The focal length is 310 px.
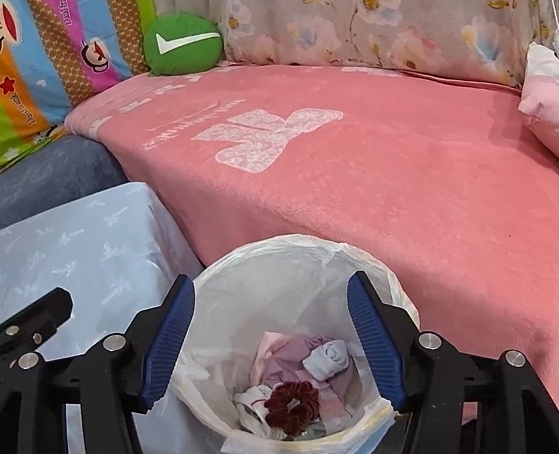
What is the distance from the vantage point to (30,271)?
0.398m

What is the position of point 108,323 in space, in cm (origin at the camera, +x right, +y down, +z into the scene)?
(-20.4, 11.9, 32.3)

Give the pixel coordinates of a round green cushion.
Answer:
(183, 44)

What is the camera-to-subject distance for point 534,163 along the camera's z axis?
390mm

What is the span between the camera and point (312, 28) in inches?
34.75

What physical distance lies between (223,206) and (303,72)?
0.632 m

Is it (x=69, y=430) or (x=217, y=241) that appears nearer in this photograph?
(x=69, y=430)

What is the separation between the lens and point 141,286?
14.52 inches

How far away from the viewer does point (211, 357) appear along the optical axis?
1.138ft

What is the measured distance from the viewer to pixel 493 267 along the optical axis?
10.96 inches

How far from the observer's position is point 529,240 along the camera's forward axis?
0.290 m

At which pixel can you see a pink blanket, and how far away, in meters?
[395,189], 0.398 meters

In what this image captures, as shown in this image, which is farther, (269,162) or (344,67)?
(344,67)

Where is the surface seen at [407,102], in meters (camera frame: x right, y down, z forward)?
(0.291, -0.275, 0.622)

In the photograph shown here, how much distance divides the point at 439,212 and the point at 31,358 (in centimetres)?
39.8

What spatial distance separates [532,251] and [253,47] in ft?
3.827

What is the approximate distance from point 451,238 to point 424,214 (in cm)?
5.0

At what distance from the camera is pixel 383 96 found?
2.166 ft

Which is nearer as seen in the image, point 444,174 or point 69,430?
point 69,430
